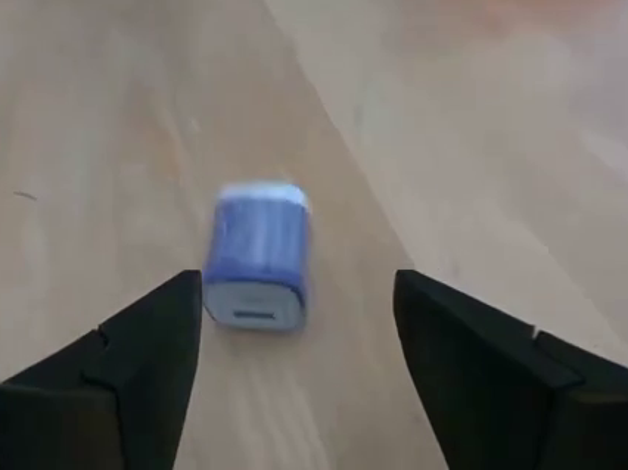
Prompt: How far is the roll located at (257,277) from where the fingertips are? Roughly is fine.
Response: The distance separating the roll located at (257,277) from the fingertips is 2 centimeters.

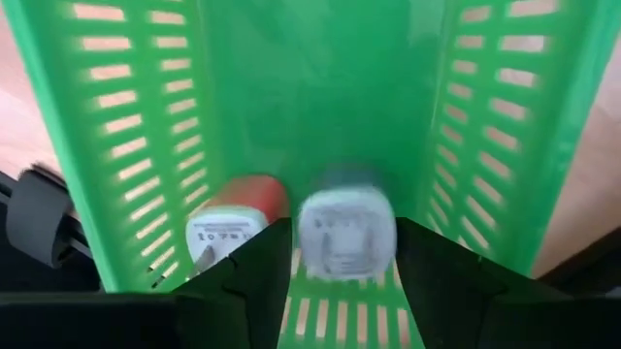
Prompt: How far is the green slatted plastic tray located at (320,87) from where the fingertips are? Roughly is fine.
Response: The distance separating the green slatted plastic tray located at (320,87) from the fingertips is 6 centimeters.

